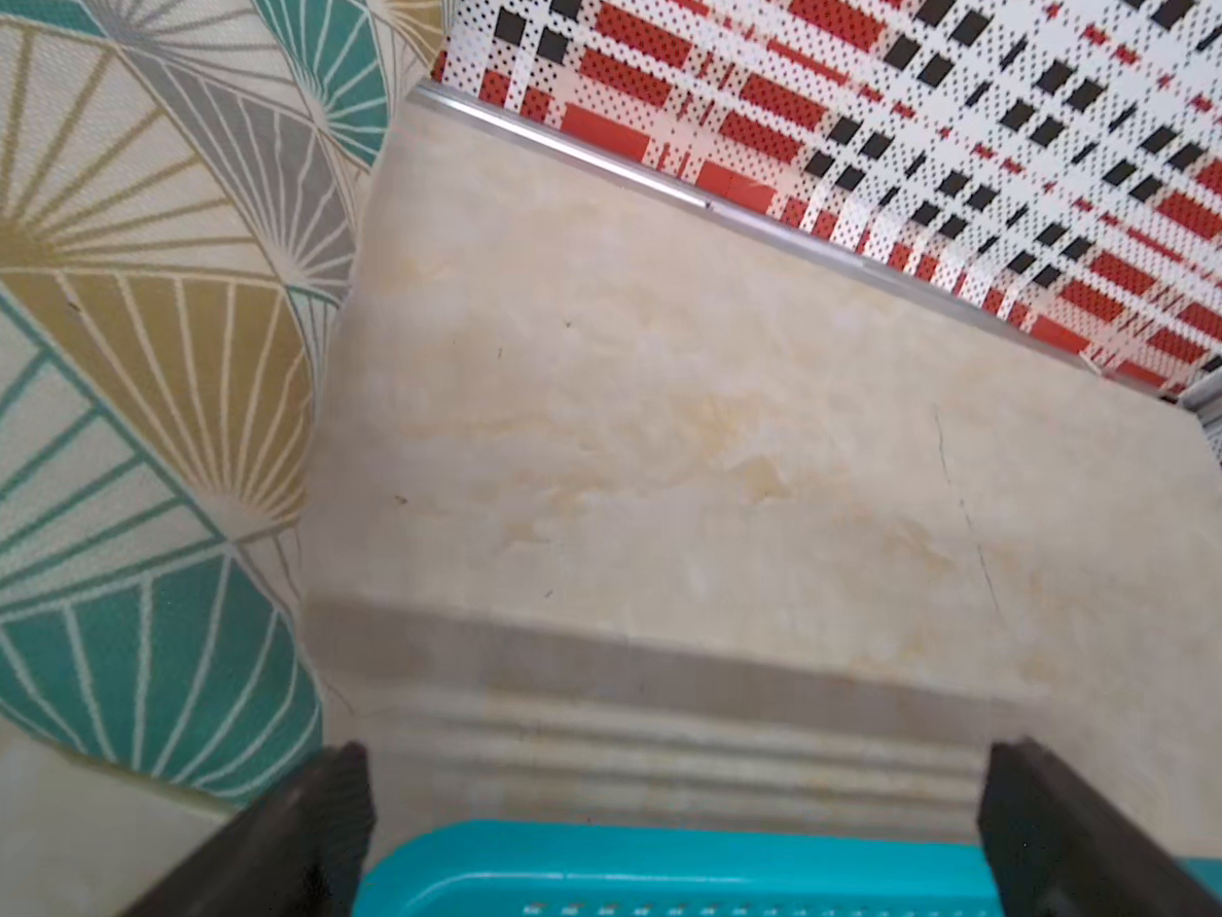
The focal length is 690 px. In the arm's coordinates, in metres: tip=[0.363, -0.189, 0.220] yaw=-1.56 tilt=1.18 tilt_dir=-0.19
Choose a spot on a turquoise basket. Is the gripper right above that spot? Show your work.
Turquoise basket: pixel (501, 909)
Going straight down, the gripper lands at: (486, 865)
Offset right in the image ~ 0.010 m
Offset up in the image ~ -0.007 m
Image right, in the arm's axes = (cos(yaw), sin(yaw)) = (cos(-1.56), sin(-1.56)) = (0.011, -1.000)
Image up, in the arm's axes = (-sin(yaw), cos(yaw)) = (1.000, 0.011)
Move = offset right * image right + offset up * image up = 0.010 * (0.011, -1.000) + (-0.007) * (1.000, 0.011) = (-0.007, -0.010) m
New position = tip + move = (0.363, -0.189) + (-0.007, -0.010) = (0.356, -0.199) m
Length of the move = sqrt((-0.007)**2 + (-0.010)**2) = 0.012 m
Lined up (within 0.02 m)? 0.012 < 0.02, so yes
